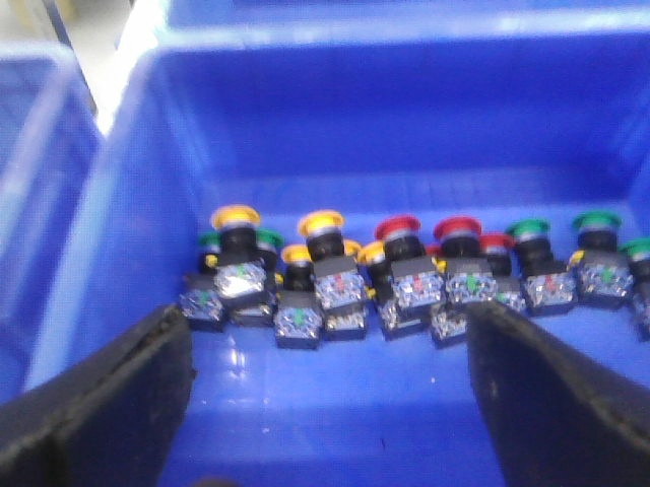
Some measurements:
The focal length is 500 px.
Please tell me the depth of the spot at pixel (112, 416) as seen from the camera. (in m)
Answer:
0.076
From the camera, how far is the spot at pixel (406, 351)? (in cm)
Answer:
39.7
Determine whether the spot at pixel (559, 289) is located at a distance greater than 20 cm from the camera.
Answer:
Yes.
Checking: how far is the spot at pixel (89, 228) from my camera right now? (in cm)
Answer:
27.4
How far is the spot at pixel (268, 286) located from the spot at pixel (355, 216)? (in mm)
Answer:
121
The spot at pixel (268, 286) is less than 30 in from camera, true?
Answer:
Yes.
